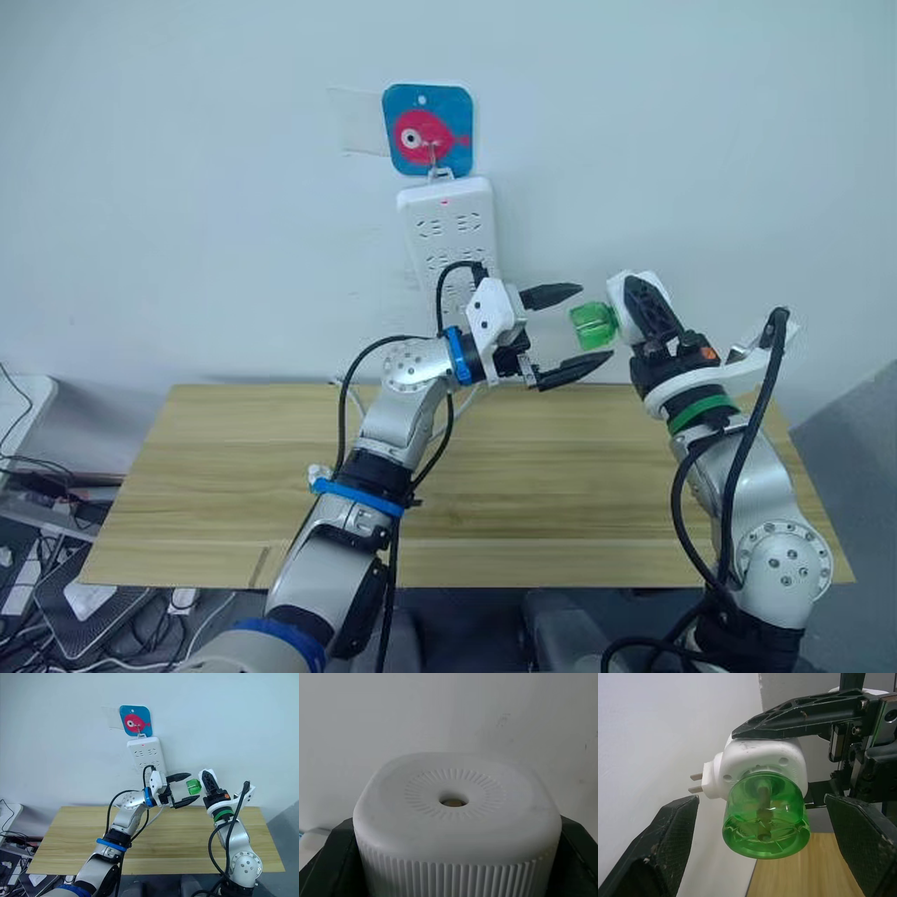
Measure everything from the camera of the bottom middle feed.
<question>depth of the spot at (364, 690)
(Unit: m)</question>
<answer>0.168 meters</answer>
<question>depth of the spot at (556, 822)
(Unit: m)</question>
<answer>0.070 meters</answer>
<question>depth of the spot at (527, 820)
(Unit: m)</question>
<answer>0.068 meters</answer>
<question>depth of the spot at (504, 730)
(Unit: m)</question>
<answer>0.183 meters</answer>
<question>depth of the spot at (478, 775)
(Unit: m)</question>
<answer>0.088 meters</answer>
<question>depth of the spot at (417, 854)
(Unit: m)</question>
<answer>0.061 meters</answer>
